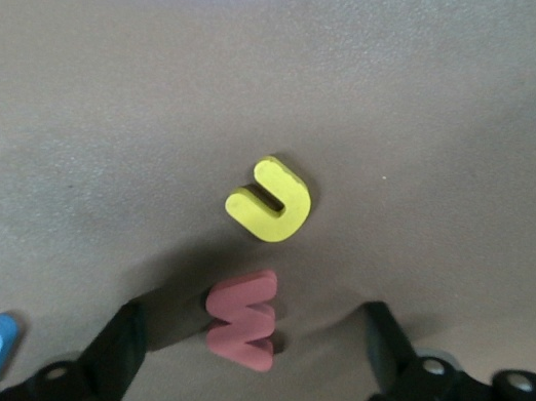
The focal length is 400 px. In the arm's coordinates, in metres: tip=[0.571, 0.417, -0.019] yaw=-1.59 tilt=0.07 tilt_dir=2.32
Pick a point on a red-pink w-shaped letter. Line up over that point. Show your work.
Red-pink w-shaped letter: pixel (243, 321)
Spot straight below the gripper: (255, 310)
Error right in the image ~ -0.001 m
Error up in the image ~ 0.009 m, after correcting for the viewing angle (in raw pixels, the point is below the landing spot)
Image right, in the arm's axes = (cos(yaw), sin(yaw)) = (cos(-1.59), sin(-1.59)) = (-0.019, -1.000)
Image up, in the arm's axes = (-sin(yaw), cos(yaw)) = (1.000, -0.019)
Move = error right * image right + error up * image up = -0.001 * (-0.019, -1.000) + 0.009 * (1.000, -0.019) = (0.009, 0.001) m
New position = tip + move = (0.571, 0.417) + (0.009, 0.001) = (0.580, 0.418) m
Distance to move = sqrt(0.009**2 + 0.001**2) = 0.009 m
Lined up before moving (within 0.02 m)? 0.009 < 0.02, so yes
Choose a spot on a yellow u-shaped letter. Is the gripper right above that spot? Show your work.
Yellow u-shaped letter: pixel (294, 208)
Spot straight below the gripper: (255, 310)
Error right in the image ~ 0.017 m
Error up in the image ~ 0.050 m
Image right, in the arm's axes = (cos(yaw), sin(yaw)) = (cos(-1.59), sin(-1.59)) = (-0.019, -1.000)
Image up, in the arm's axes = (-sin(yaw), cos(yaw)) = (1.000, -0.019)
Move = error right * image right + error up * image up = 0.017 * (-0.019, -1.000) + 0.050 * (1.000, -0.019) = (0.050, -0.018) m
New position = tip + move = (0.571, 0.417) + (0.050, -0.018) = (0.621, 0.399) m
Distance to move = sqrt(0.050**2 + (-0.018)**2) = 0.053 m
Lined up (within 0.02 m)? 0.053 >= 0.02, so no
